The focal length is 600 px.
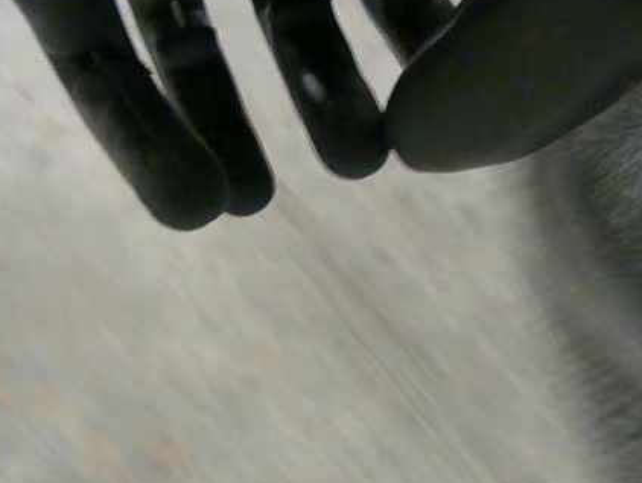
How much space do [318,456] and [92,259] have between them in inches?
13.26

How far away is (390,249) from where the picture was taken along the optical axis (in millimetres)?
737

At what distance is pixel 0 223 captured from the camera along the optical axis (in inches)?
27.31

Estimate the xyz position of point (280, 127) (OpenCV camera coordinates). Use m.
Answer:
(-0.051, -0.146, 0.765)

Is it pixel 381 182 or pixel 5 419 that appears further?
pixel 381 182

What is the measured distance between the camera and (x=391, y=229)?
0.745 meters

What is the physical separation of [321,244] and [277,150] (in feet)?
0.441

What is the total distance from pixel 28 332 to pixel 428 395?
1.476 feet

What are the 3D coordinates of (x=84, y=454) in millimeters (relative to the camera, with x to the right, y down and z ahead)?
(-246, 222, 637)

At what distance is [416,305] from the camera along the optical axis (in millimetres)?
720

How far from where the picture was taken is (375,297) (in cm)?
71.7

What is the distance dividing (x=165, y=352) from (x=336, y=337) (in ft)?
0.633

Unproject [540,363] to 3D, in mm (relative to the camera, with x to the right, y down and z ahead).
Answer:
(268, 149, 717)

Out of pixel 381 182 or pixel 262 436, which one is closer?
pixel 262 436

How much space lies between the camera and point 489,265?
0.745 metres

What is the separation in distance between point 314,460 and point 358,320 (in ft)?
0.533

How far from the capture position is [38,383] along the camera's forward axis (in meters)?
0.652

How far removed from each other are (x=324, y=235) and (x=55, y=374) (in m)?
0.334

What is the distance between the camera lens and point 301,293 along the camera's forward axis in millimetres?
709

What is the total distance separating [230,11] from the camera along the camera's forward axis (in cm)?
80.0
